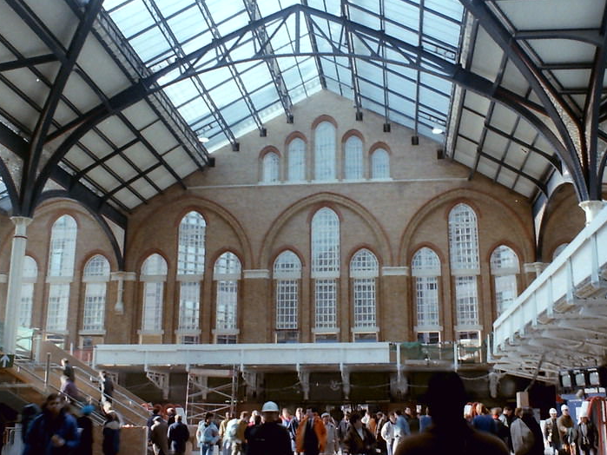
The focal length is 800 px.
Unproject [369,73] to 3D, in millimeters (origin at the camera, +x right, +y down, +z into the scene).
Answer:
(2563, -5989, 30799)

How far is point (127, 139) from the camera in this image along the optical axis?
29.8 m

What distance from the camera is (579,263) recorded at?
516 inches

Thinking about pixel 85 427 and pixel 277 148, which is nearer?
pixel 85 427

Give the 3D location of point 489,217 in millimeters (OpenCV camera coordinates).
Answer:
(7823, -424, 33535)

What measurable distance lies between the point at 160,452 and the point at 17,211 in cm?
917

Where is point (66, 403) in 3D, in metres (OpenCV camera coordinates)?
(-2.50, 1.85, 8.47)

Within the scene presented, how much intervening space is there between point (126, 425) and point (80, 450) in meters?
13.2

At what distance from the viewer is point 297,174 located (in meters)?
35.3

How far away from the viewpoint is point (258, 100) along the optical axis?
3393 cm

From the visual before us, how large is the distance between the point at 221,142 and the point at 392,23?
13.0 m

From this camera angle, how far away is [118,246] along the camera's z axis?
34944 millimetres

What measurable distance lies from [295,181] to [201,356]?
9493 millimetres

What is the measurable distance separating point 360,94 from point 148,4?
12.8 metres

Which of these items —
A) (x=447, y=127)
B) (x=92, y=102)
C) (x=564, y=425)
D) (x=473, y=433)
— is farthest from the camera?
(x=447, y=127)

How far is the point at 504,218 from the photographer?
3341 centimetres

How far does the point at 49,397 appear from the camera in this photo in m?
7.60

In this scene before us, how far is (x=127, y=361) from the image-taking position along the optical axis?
29.8 meters

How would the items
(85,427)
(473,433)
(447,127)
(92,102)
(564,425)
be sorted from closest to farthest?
(473,433) < (85,427) < (564,425) < (92,102) < (447,127)

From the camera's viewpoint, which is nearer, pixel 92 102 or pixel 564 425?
pixel 564 425

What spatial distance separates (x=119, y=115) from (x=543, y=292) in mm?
16544

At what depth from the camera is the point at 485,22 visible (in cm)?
1857
